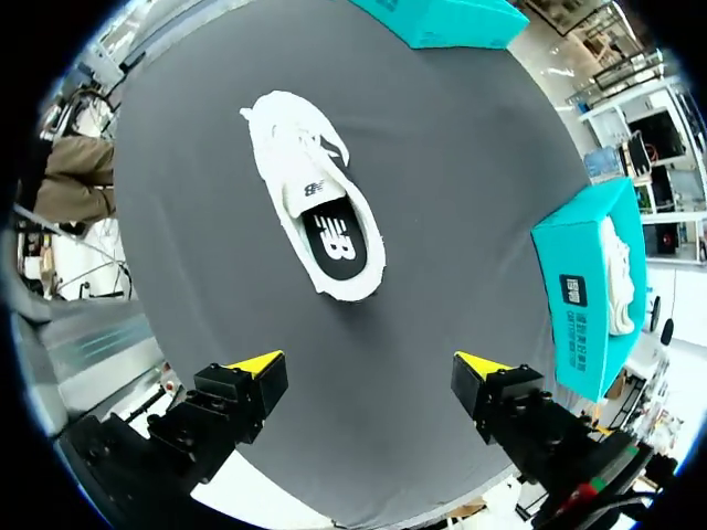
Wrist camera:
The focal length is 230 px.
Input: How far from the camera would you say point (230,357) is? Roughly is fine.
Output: approx. 28cm
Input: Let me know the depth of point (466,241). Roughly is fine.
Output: approx. 31cm
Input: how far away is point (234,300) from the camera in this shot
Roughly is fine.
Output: approx. 28cm
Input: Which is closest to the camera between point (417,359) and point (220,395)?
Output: point (220,395)
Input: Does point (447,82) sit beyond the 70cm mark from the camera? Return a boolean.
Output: false
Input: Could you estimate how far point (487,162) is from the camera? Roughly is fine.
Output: approx. 31cm
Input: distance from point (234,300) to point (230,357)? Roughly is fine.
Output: approx. 9cm
